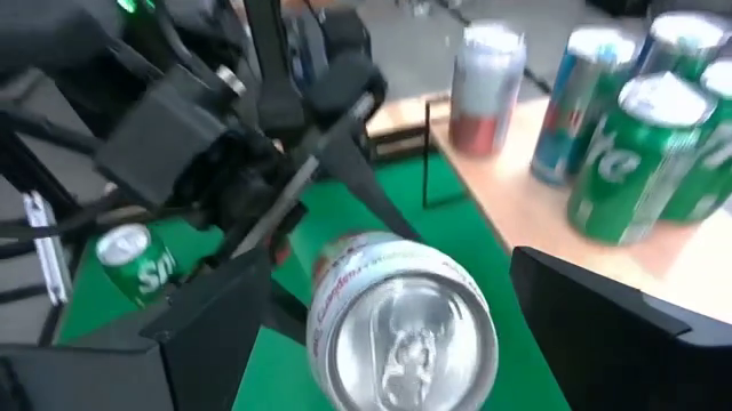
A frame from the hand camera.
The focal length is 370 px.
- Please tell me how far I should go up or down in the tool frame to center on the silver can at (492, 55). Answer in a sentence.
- Shift 2.5 in up to line up.
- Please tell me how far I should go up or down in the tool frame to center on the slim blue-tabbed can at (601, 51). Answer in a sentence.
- Shift 2.5 in up to line up.
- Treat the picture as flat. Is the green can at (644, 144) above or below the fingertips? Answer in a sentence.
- The green can at (644, 144) appears above the fingertips in the picture.
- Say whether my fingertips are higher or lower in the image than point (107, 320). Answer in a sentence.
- In the image, the fingertips appear higher than point (107, 320).
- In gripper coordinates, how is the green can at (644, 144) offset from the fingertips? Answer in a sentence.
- The fingertips need to go 6.9 in to the right, 0.2 in up and 5.7 in forward.
